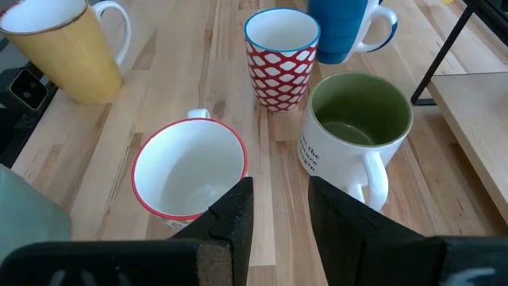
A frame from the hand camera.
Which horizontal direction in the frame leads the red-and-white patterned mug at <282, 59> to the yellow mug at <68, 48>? left
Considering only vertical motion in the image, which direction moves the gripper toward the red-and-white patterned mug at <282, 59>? up
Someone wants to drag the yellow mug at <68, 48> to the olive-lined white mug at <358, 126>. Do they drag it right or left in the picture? right
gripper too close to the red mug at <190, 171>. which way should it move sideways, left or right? right
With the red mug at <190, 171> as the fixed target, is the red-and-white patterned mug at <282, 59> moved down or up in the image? down
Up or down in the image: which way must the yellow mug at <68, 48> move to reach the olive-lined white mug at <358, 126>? down
